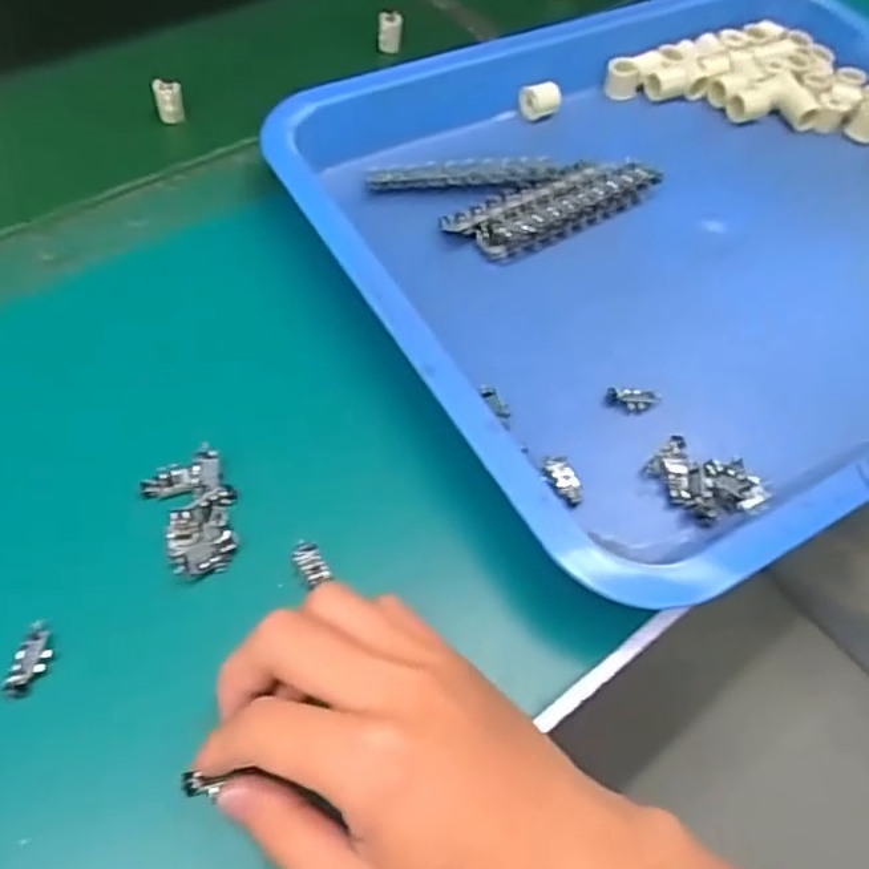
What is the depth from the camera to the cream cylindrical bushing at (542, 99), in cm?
48.6
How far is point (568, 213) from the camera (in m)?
0.422
